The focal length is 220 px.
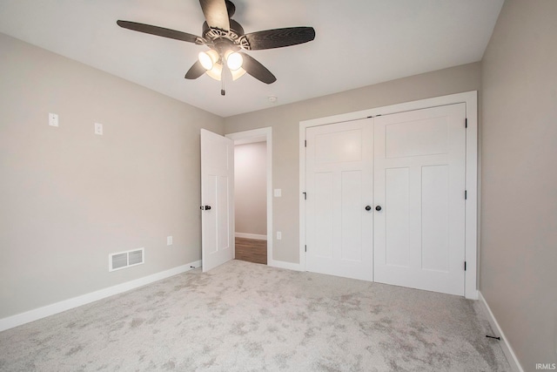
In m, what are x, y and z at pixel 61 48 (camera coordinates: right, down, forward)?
(-1.94, -1.23, 1.93)

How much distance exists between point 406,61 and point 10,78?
3.49 meters

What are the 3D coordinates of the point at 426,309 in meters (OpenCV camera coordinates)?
(1.38, 1.15, 2.01)

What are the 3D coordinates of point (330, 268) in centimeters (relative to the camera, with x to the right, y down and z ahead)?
(70, 111, 291)

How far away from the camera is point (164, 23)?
1.64 meters

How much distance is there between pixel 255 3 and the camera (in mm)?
1469

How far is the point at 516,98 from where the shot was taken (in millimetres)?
1358

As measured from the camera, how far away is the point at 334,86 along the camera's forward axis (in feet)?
8.76

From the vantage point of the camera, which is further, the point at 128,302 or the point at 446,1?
the point at 128,302

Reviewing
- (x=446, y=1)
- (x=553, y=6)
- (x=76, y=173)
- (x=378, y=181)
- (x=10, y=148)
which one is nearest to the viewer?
(x=553, y=6)

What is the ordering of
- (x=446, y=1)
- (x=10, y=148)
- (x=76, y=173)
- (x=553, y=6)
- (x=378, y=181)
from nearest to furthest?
(x=553, y=6)
(x=446, y=1)
(x=10, y=148)
(x=76, y=173)
(x=378, y=181)

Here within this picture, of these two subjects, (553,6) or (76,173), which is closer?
(553,6)

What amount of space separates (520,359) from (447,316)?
682 mm

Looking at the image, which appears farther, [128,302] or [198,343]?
[128,302]

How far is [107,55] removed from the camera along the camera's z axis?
2.03 metres

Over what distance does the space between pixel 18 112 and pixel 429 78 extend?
3.89 metres

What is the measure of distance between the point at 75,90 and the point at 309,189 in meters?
2.77

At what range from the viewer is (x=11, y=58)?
1.77m

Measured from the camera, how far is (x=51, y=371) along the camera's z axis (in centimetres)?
132

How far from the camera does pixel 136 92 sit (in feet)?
8.43

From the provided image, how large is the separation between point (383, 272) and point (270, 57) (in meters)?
2.67

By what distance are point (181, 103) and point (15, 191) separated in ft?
6.35

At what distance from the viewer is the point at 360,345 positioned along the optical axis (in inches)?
60.8
